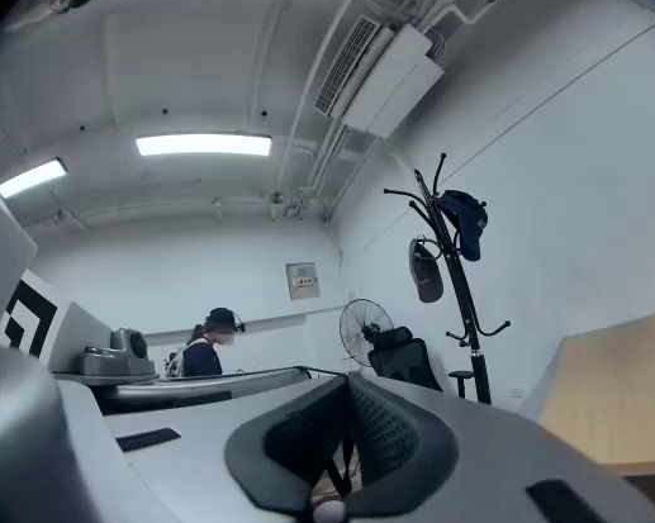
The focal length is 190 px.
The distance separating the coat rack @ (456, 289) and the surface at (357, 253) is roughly 2.27 meters.
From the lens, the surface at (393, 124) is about 1.72 meters away.
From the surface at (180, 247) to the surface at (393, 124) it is 3.28 meters.
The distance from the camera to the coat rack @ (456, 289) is 0.62 meters.
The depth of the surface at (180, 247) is 2.63 meters.
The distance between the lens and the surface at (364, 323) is 2.21 meters.
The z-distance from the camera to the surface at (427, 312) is 1.72 meters.
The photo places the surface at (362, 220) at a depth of 2.73 meters.
